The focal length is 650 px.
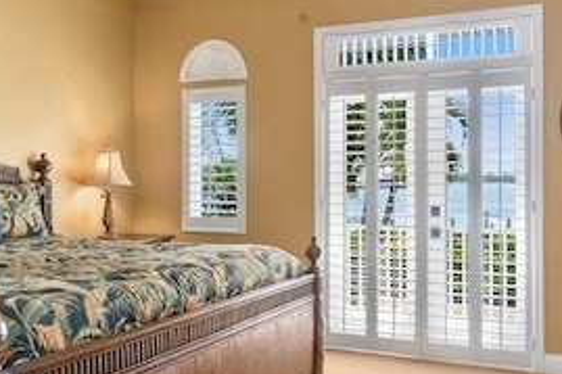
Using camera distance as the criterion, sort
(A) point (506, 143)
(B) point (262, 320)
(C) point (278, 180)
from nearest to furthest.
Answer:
(B) point (262, 320) → (A) point (506, 143) → (C) point (278, 180)

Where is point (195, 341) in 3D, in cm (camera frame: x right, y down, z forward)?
(-34, 64, 274)

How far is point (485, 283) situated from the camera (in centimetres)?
424

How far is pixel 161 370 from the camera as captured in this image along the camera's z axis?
254 centimetres

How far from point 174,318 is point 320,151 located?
249 cm

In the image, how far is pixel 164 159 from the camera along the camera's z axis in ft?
18.7

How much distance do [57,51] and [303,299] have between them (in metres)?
2.86

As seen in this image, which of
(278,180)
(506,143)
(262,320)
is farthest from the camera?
(278,180)

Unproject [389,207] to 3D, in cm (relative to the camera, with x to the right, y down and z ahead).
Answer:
(80, 15, 461)

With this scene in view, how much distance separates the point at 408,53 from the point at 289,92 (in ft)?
3.29

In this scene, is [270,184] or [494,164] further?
[270,184]

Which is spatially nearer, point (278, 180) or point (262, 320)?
point (262, 320)

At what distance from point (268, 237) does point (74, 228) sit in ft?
4.93

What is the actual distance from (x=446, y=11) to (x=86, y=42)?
9.28ft

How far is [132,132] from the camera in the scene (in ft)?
19.1

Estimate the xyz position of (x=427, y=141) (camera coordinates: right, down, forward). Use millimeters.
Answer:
(1042, -322, 4448)

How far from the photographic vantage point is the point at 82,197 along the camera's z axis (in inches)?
213

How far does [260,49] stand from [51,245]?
87.0 inches

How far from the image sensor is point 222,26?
5.38 metres

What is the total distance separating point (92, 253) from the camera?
11.6 feet

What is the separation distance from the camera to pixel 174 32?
564 cm

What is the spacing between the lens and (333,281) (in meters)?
4.86
